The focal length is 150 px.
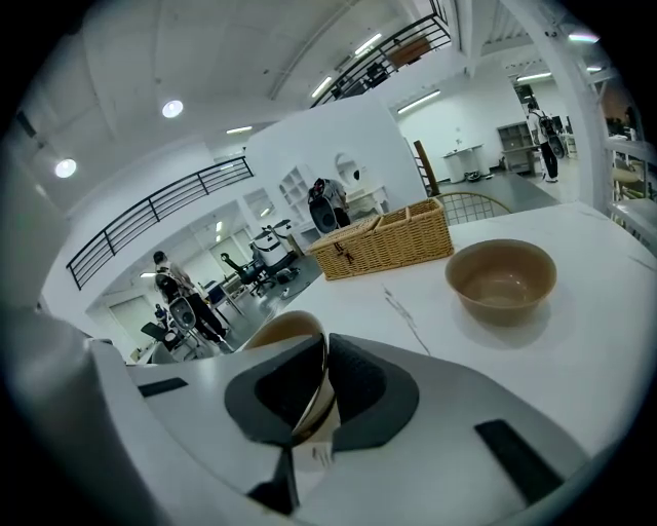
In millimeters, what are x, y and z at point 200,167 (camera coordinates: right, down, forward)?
(-3991, -2857, 3557)

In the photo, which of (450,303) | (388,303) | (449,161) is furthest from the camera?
(449,161)

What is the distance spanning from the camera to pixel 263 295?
303.6 cm

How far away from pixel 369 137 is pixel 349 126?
38.7cm

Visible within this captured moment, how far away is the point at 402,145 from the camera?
1813 millimetres

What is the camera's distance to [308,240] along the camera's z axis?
3.576 meters

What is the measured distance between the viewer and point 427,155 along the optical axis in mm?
3271

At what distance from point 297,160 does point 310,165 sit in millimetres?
384

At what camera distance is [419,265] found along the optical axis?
0.891 feet

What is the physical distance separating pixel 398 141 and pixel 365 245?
8.020 ft

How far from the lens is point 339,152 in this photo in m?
2.401

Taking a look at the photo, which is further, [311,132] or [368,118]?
[311,132]

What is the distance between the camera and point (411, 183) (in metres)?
2.038

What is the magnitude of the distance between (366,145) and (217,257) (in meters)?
5.418

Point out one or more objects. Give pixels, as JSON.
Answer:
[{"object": "lone bowl", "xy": [500, 276]}]

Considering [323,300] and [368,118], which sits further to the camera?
[368,118]

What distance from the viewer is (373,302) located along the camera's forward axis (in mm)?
249

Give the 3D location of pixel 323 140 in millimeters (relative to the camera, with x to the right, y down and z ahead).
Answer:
(-97, -2177, 2405)
